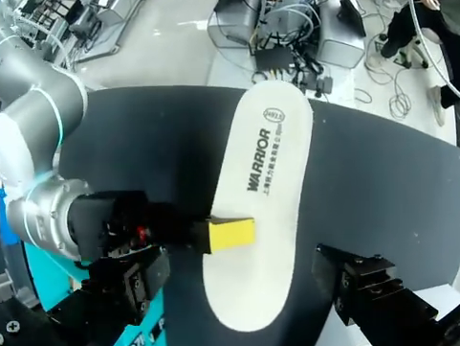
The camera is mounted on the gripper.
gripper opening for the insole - 70 mm
